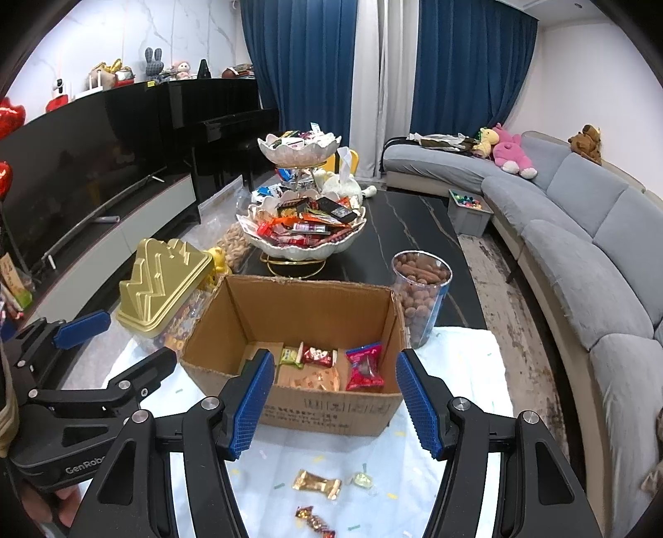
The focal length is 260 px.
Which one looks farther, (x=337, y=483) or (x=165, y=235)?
(x=165, y=235)

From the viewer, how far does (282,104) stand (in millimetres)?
2046

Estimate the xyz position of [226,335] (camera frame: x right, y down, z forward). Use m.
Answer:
(-0.156, 0.072, 0.339)

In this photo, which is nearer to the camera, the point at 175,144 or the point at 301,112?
the point at 175,144

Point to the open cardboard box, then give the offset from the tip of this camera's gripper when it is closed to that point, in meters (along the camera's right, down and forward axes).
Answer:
(332,410), offset (-0.005, 0.090, 0.106)

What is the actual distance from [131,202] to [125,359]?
1.259 metres

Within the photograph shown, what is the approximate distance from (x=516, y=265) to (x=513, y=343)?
481mm

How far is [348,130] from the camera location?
7.107 feet

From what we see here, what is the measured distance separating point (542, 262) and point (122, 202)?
7.322 ft

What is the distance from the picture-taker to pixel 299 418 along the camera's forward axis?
0.878 ft

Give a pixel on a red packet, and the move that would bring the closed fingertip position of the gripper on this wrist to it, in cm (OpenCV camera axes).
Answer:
[364,368], offset (3.9, 8.1, 21.4)

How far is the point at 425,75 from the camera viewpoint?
1.696 metres

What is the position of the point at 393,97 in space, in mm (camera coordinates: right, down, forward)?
(562, -1807, 1935)

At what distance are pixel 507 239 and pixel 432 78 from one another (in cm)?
176.3

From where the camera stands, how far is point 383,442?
0.300 m

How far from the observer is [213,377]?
224 millimetres

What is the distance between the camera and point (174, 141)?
1.301 metres

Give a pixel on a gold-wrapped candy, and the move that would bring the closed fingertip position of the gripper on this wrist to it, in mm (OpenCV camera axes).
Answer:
(317, 484), offset (-24, 216, 120)

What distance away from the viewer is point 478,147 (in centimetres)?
176.7
